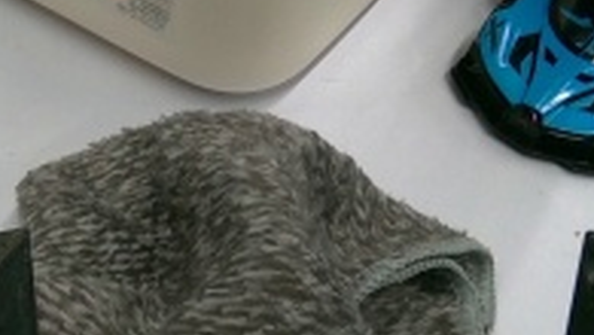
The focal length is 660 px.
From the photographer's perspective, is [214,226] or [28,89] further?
[28,89]

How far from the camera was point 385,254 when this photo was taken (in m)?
0.174

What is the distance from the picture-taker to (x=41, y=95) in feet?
0.730

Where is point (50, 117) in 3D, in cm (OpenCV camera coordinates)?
(-8.3, -1.7, 21.7)

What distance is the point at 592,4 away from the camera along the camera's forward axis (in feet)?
0.828

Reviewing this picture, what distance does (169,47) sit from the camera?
0.700 feet

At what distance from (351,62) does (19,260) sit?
186 millimetres

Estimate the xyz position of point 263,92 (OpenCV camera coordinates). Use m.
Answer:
(-0.013, -0.026, 0.238)

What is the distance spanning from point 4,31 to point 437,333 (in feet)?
0.606

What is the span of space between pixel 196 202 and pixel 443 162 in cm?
11.3

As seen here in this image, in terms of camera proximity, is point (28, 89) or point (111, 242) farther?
point (28, 89)

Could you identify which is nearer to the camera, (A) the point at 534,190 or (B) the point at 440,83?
(A) the point at 534,190

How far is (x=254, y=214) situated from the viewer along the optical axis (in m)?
0.126

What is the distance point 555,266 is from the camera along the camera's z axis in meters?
0.209

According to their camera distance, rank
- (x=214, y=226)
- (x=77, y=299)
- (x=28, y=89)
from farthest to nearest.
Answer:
1. (x=28, y=89)
2. (x=214, y=226)
3. (x=77, y=299)

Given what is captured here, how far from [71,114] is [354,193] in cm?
10.2

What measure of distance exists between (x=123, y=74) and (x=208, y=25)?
0.166 feet

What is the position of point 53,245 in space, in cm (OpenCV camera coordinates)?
(-5.6, 1.8, 14.7)

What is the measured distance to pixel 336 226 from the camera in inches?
6.92

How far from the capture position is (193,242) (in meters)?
0.138

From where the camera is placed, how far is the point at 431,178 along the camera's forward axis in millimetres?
224

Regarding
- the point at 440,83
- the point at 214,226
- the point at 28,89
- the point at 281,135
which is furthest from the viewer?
the point at 440,83

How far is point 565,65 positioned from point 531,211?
5.3cm
